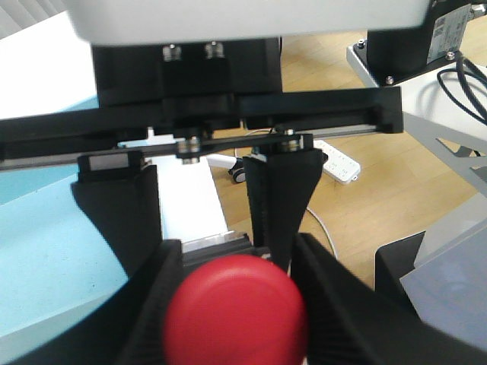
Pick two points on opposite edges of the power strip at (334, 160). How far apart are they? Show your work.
Real size ≈ 8.7 cm
Endpoints: (326, 173), (340, 152)
Size in pixels = sqrt((340 - 326)^2 + (173 - 152)^2) = 25 px
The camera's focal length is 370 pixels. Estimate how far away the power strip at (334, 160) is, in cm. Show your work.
Depth = focal length * real size / size in pixels = 370 * 8.7 / 25 = 128.8 cm
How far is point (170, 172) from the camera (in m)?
0.48
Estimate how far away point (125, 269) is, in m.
0.14
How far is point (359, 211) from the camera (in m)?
1.16
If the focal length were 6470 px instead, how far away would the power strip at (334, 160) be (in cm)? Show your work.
Depth = focal length * real size / size in pixels = 6470 * 8.7 / 25 = 2251.6 cm
